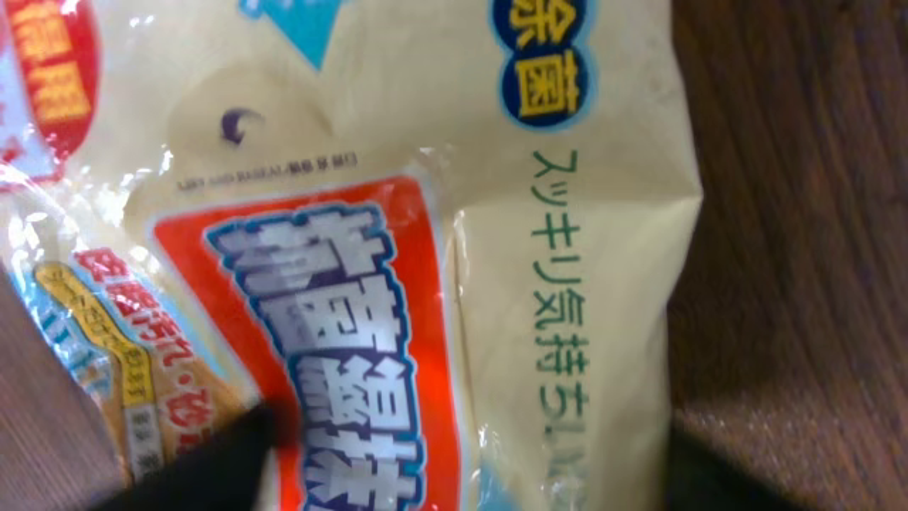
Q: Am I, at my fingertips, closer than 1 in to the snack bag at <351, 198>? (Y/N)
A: N.
